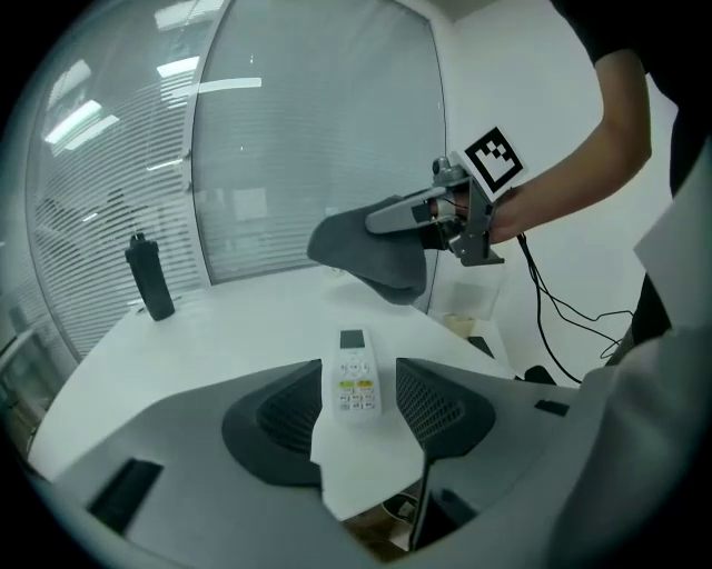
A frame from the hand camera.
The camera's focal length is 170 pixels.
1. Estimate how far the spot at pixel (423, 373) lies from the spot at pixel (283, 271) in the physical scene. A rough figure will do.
58 cm
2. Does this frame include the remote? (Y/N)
Y
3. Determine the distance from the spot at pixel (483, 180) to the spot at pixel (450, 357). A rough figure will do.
23 cm
